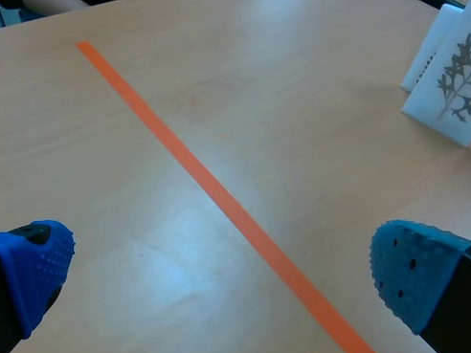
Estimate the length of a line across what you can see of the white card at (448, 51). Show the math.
Physical span ≈ 15.1 cm
Endpoints: (448, 5), (448, 137)
Apparent span = 137 - 5 = 132 px
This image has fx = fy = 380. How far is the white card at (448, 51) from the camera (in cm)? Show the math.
Distance = focal length * physical span / apparent span = 380 * 15.1 / 132 = 43.5 cm
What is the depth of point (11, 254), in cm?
8.5
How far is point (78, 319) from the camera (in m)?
0.299
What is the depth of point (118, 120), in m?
0.436
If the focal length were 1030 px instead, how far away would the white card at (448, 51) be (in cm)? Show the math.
Distance = focal length * physical span / apparent span = 1030 * 15.1 / 132 = 117.8 cm
